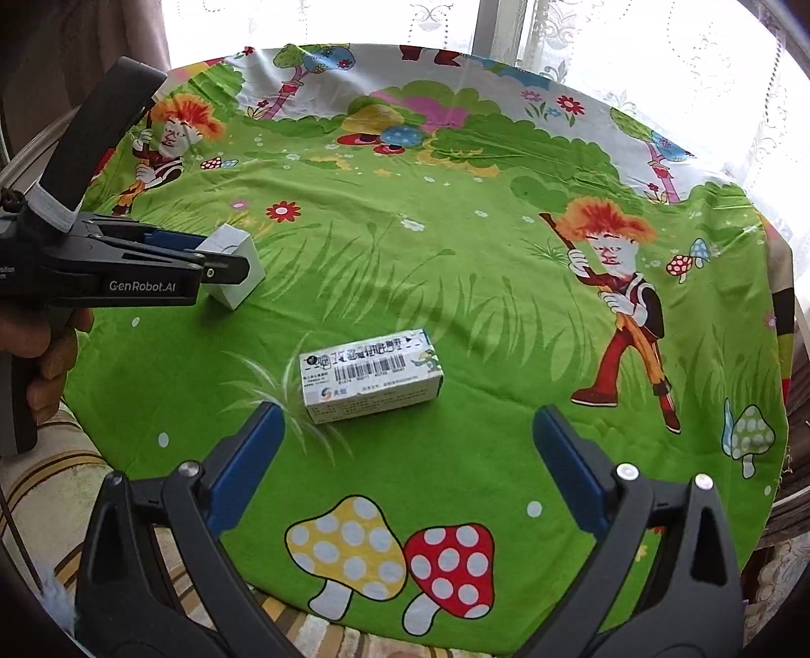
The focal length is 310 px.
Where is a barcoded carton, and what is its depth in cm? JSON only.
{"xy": [395, 371], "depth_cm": 15.8}
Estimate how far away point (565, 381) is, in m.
0.189
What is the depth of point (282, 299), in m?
0.211
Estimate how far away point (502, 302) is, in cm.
22.6
